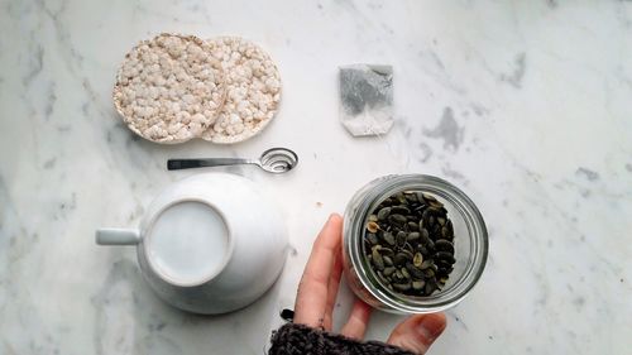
check: width of the glass jar < 190 millimetres? Reply YES or NO.

YES.

What would you say the width of the pile of pumpkin seeds is?

Around 79 millimetres.

Quick one: depth of the glass jar?

Around 677 millimetres.

is the round rice cake seen at column 170, row 89 thinner than 200 millimetres across
Reply YES or NO.

YES.

distance the glass jar seen at column 461, row 244 and the round rice cake seen at column 170, row 89

Around 278 millimetres.

